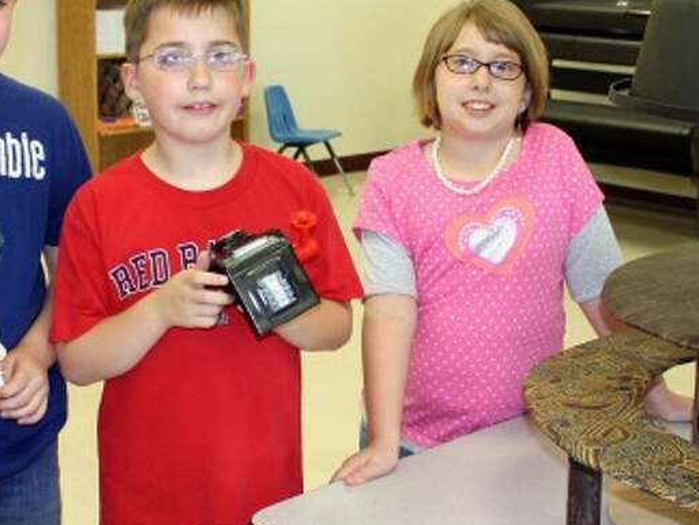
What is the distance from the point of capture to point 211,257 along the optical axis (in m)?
1.59

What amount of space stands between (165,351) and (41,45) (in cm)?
480

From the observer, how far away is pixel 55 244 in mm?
1964

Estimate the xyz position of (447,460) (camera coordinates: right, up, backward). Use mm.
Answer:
(126, -256, -1859)

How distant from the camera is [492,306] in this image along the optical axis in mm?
2000

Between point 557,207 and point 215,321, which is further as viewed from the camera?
point 557,207

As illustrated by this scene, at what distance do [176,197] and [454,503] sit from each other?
522mm

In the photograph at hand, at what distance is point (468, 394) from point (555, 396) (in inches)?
14.9

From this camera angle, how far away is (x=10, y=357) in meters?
1.82

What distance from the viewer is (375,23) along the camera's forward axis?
7788 millimetres

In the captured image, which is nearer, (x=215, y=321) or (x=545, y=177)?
(x=215, y=321)

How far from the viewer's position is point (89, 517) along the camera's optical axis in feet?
10.6

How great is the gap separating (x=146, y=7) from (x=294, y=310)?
506 millimetres

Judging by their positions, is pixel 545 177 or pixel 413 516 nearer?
pixel 413 516

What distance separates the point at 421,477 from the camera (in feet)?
5.91

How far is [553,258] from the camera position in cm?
203

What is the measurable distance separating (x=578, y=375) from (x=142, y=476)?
57 cm

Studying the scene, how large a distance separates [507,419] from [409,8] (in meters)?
6.04

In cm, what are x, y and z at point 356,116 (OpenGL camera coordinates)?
(4, 80, -779)

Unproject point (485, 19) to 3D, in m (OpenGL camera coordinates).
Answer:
(0.19, 0.34, -2.01)

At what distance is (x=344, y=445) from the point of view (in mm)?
3793
